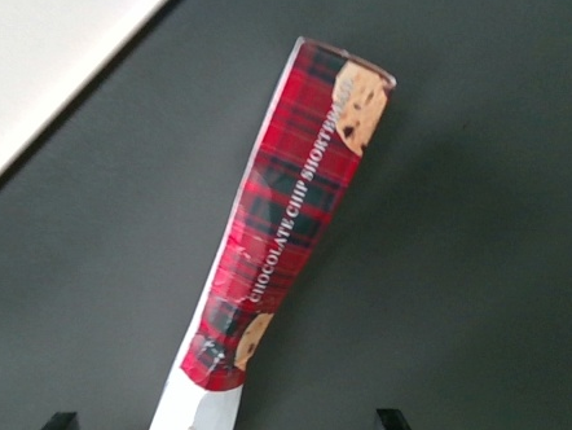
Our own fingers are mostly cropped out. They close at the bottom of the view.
Tell me whether the red cookie box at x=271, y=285 is above or below the gripper axis in the wrist view, and how far. Round it.
3 centimetres up

What is the projected distance from the fingertips to the red cookie box along the approach direction? Round it.
4 centimetres

